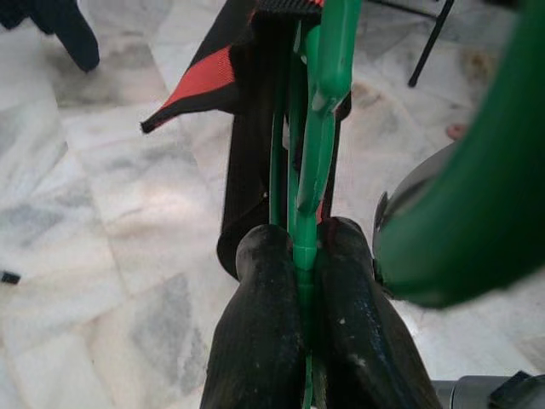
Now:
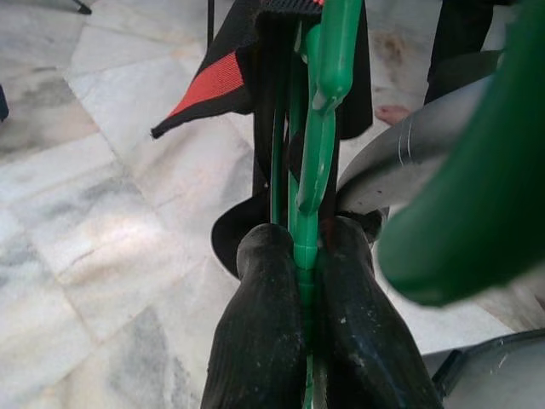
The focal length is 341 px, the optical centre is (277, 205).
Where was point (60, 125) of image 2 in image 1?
[136, 87]
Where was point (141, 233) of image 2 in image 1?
[189, 201]
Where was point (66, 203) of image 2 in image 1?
[127, 159]
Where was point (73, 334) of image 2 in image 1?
[108, 282]
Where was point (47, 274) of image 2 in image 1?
[97, 221]
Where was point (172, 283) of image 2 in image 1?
[208, 256]
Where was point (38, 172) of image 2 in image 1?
[108, 126]
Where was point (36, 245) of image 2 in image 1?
[93, 193]
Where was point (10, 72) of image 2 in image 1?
[104, 31]
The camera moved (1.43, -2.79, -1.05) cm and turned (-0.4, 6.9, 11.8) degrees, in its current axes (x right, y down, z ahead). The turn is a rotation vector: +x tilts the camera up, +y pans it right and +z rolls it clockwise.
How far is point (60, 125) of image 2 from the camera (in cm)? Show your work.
Same point in image 1: (136, 87)
Lens distortion: small
With the camera's turn undone = (136, 87) rotated by (0.4, -6.9, -11.8) degrees = (61, 114)
Shift in y = 114 - 125 = -11 px
Pixels from centre = 114 - 205 = -91 px
Depth = (focal length · move down - pixels from centre · move ahead) / shift = (341 · (-2.79) - (-91) · (-1.05)) / (-11) = (-951.39 - 95.55) / (-11) = -1046.94 / (-11) = 95.2 cm
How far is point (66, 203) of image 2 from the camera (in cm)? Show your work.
Same point in image 1: (127, 159)
Lens distortion: small
With the camera's turn undone = (127, 159) rotated by (0.4, -6.9, -11.8) degrees = (68, 192)
Shift in y = 192 - 203 = -11 px
Pixels from centre = 192 - 205 = -13 px
Depth = (focal length · move down - pixels from centre · move ahead) / shift = (341 · (-2.79) - (-13) · (-1.05)) / (-11) = (-951.39 - 13.65) / (-11) = -965.04 / (-11) = 87.7 cm
